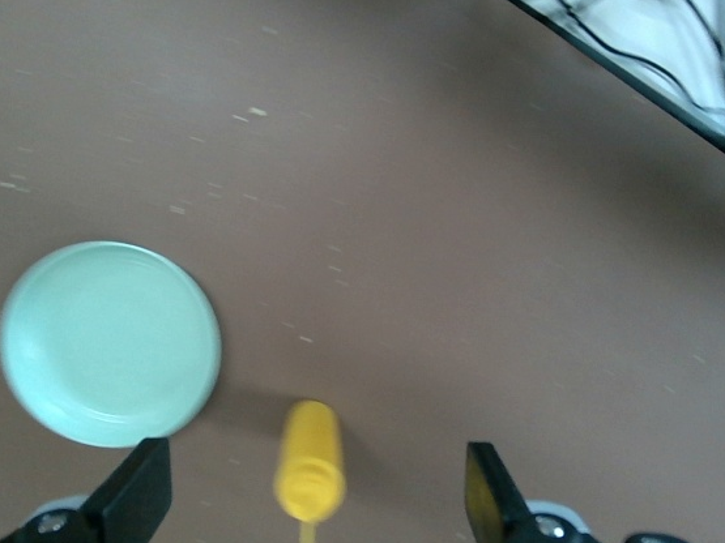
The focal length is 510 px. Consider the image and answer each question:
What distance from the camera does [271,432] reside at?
518 mm

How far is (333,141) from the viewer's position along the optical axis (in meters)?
0.494

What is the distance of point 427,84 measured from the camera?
1.624ft

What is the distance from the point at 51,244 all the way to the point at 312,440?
31.5 cm

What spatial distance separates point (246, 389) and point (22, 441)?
0.755 ft

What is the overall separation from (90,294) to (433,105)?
38.2 centimetres

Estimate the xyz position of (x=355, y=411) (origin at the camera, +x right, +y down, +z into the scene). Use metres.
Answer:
(-0.007, 0.145, 0.522)

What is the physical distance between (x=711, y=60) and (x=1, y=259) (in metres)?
0.732

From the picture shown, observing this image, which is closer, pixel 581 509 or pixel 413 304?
pixel 413 304

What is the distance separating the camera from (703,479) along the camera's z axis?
0.558 meters

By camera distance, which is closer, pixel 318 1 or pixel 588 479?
pixel 318 1

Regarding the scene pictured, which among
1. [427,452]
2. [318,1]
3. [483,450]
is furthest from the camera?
[427,452]

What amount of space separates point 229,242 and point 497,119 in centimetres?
29.2

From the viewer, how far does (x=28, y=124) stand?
0.472 meters

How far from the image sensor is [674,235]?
528mm

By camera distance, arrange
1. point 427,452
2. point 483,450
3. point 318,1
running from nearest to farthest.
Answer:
point 483,450 → point 318,1 → point 427,452

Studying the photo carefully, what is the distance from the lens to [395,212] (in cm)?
50.5

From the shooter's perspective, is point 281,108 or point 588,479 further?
point 588,479

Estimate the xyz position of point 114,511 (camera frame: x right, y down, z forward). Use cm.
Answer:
(-5.7, 5.5, 11.5)

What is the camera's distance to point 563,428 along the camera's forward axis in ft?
1.773

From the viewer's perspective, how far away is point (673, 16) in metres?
0.501

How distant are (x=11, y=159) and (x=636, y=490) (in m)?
0.729

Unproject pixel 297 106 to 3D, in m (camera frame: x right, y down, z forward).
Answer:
(-0.064, -0.161, 0.488)
